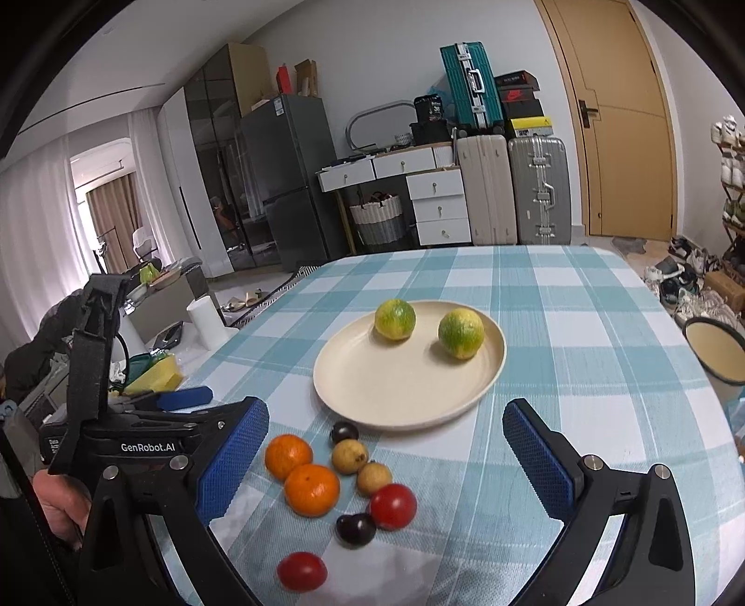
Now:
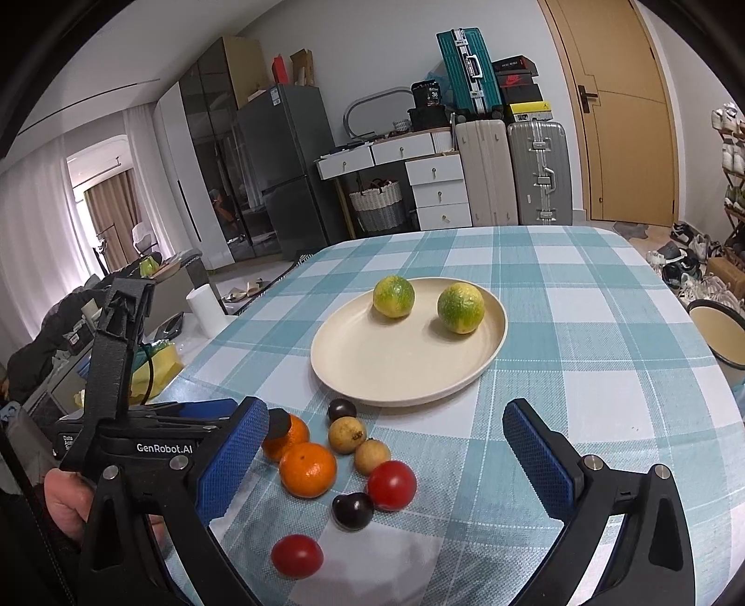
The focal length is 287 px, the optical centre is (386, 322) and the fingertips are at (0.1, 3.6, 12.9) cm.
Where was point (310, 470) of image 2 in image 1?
[314, 490]
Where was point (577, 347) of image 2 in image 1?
[573, 371]
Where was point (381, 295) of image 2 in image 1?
[382, 318]
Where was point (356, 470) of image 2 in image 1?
[359, 490]
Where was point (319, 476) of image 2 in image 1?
[323, 496]
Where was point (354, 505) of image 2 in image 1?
[357, 524]
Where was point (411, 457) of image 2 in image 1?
[412, 479]
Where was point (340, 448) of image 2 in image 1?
[343, 469]
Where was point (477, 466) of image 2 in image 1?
[475, 488]
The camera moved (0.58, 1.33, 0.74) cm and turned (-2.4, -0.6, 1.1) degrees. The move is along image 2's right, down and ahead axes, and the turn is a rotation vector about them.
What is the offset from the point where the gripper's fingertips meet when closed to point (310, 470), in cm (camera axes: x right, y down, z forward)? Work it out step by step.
Match in image 1: (314, 490)
Lens distortion: too large to triangulate
Depth by eye ≈ 18.9 cm
Right of the camera ≈ -5.7 cm
Down from the camera ≈ 11.0 cm
Offset = (right, down, depth) - fingertips = (-5.7, 11.0, 18.9) - (0.1, 3.6, 12.9) = (-5.8, 7.4, 6.0) cm
Between the fingers? no
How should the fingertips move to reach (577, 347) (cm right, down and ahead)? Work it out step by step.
Match in image 1: (573, 371)
Lens distortion: too large to triangulate
Depth by eye ≈ 26.2 cm
Right of the camera ≈ 21.0 cm
Down from the camera ≈ 2.7 cm
Offset = (right, down, depth) - fingertips = (21.0, 2.7, 26.2) - (0.1, 3.6, 12.9) = (20.9, -0.9, 13.3) cm
Between the fingers? no
